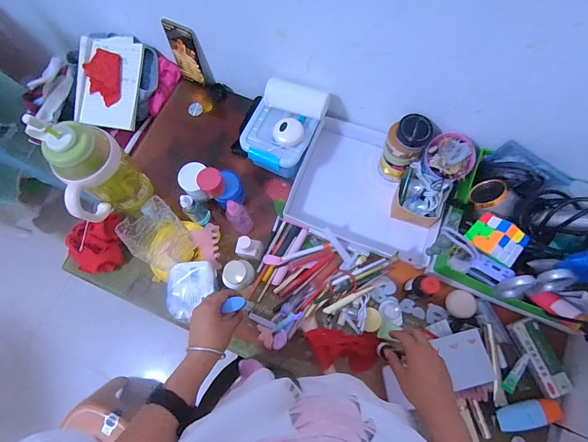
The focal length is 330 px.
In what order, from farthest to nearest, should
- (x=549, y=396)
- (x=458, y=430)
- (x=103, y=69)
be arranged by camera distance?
(x=103, y=69) > (x=549, y=396) > (x=458, y=430)

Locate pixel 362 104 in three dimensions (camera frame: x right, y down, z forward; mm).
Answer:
(137, -234, 659)

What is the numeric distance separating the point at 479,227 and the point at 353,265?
0.230 m

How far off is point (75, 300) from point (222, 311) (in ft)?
3.665

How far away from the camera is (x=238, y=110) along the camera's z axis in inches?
31.04

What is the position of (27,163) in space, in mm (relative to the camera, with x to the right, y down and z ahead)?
(-831, -180, 1020)

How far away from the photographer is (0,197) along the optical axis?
1.056 meters

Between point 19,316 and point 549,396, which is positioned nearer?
point 549,396

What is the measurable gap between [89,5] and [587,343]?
127.9cm

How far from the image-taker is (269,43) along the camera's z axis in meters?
0.614

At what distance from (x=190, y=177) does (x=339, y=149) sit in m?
0.329

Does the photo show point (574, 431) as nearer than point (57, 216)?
Yes

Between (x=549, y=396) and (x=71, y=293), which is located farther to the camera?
(x=71, y=293)

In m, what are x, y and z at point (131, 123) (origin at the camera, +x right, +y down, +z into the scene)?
(-0.379, -0.227, 0.763)

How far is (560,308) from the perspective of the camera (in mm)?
493

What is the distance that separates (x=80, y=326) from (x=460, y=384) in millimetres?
1424

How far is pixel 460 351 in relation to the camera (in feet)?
1.949

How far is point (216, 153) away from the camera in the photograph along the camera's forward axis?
78.6 centimetres

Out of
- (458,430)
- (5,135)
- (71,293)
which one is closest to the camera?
(458,430)

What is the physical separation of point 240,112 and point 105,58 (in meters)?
0.327

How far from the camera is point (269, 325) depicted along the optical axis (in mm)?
625

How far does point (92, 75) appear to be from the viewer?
0.759 m

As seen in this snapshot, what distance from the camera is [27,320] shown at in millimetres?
1377
